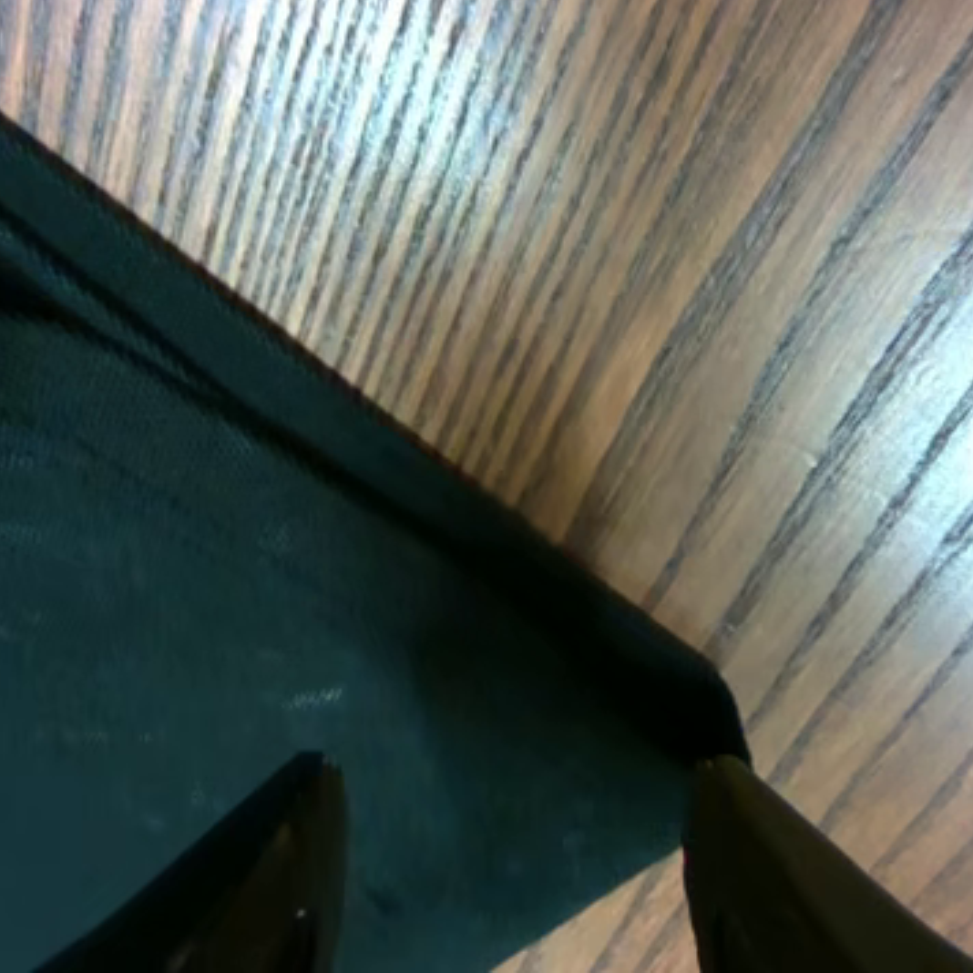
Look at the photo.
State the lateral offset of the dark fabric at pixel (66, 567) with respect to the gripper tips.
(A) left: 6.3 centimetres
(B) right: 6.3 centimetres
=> A
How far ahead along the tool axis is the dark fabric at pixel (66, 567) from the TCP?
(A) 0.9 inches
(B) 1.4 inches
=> B
